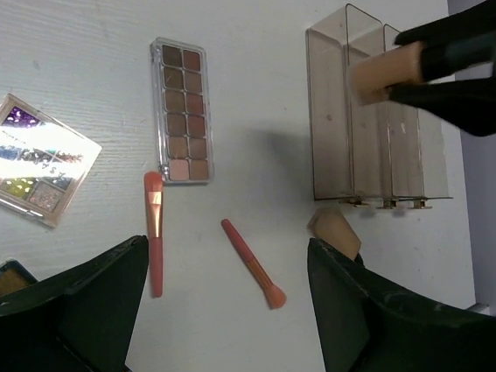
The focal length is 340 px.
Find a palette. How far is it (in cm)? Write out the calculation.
Location: (28, 163)
Endpoints: (2, 204), (52, 118)
Apparent size = sqrt((52 - 2)**2 + (204 - 118)**2) = 99 px
Physical size ~ 7.1 cm
Depth = focal length * physical size / apparent size = 340 * 7.1 / 99 = 24.4 cm
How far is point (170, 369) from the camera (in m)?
0.299
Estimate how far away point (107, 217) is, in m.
0.275
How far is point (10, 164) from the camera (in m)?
0.236
